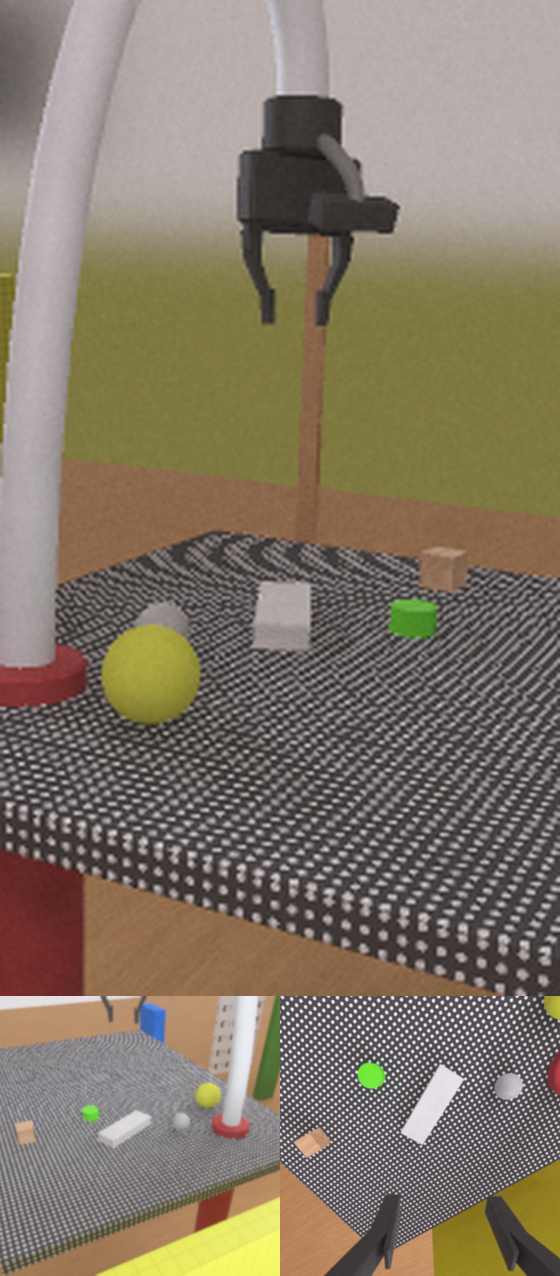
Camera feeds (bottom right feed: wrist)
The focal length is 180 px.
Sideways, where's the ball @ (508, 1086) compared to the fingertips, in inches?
4.8 in right
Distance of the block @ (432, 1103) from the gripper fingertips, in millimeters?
238 mm
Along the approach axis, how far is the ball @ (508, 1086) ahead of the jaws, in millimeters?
221 mm
